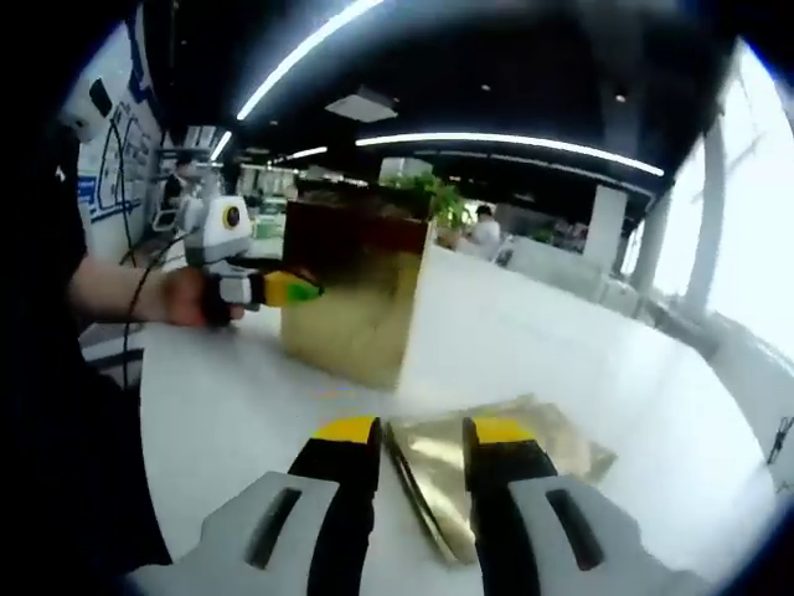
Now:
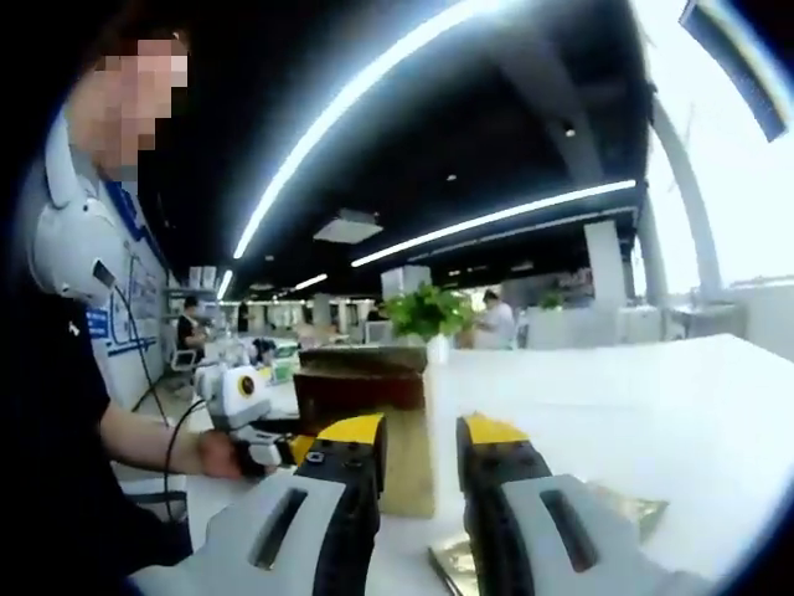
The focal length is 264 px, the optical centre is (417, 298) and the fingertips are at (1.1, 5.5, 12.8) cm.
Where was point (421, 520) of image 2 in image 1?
[380, 394]
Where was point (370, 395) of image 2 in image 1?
[365, 234]
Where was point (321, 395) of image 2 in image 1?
[314, 226]
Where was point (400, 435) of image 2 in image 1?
[384, 296]
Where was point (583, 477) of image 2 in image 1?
[542, 399]
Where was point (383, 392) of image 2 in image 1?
[380, 233]
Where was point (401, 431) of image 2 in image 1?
[386, 291]
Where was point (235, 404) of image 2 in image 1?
[215, 235]
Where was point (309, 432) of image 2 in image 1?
[292, 270]
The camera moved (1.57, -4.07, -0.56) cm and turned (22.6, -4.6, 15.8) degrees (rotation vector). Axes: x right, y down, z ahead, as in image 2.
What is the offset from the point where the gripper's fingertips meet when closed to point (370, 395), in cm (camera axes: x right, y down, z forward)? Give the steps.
In image 1: (365, 234)
Lens distortion: too large to triangulate
Depth by eye ≈ 20.5 cm
Right of the camera ≈ -3.9 cm
Down from the camera ≈ 8.0 cm
From the fingertips = (right, down, depth) - fingertips = (-3.9, 8.0, 20.5) - (1.1, 5.5, 12.8) = (-5.0, 2.5, 7.7) cm
Between the fingers? no
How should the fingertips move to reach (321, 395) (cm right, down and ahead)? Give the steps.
In image 1: (314, 226)
Lens distortion: too large to triangulate
Depth by eye ≈ 21.5 cm
Right of the camera ≈ -8.6 cm
Down from the camera ≈ 8.7 cm
From the fingertips = (right, down, depth) - fingertips = (-8.6, 8.7, 21.5) - (1.1, 5.5, 12.8) = (-9.7, 3.2, 8.7) cm
Between the fingers? no
